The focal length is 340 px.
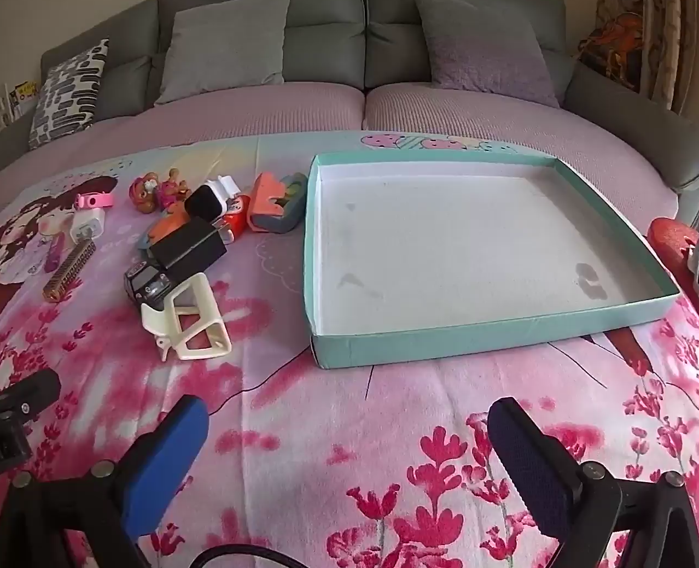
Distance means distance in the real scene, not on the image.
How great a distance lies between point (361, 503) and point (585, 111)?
1208 millimetres

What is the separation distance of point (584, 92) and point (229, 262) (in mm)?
1225

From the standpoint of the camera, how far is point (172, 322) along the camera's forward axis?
7.10 inches

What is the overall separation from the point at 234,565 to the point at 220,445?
0.205 ft

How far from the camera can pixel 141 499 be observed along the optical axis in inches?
2.25

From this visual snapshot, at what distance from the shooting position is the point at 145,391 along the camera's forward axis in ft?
0.543

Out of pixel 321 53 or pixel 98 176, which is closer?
pixel 98 176

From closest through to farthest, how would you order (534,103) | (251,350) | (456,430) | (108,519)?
(108,519)
(456,430)
(251,350)
(534,103)

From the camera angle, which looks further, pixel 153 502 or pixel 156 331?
pixel 156 331

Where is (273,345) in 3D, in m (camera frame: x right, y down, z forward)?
(-0.046, 0.037, 0.197)

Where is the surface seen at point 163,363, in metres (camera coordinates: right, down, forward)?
(-0.115, 0.048, 0.182)

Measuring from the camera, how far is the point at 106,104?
88.2 centimetres

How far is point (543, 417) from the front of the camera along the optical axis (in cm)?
15.2

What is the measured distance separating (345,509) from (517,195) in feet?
1.074

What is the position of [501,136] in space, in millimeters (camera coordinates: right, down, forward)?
(274, -268, 523)

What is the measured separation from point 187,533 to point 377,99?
0.891 meters

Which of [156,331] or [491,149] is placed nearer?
[156,331]

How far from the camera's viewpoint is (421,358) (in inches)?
7.16

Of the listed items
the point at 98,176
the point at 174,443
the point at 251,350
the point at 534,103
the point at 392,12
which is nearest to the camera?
the point at 174,443

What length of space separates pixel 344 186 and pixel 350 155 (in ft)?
0.110

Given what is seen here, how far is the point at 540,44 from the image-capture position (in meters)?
0.833

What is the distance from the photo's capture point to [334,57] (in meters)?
0.882

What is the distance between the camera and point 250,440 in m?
0.149
